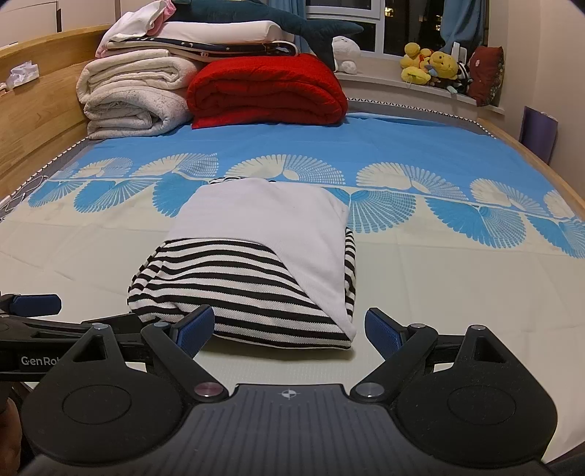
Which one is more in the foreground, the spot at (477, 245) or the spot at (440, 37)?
the spot at (477, 245)

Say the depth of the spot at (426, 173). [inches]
25.2 inches

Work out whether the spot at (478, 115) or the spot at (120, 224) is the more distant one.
the spot at (478, 115)

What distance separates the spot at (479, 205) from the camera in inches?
20.9 inches

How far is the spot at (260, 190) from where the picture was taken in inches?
15.2 inches

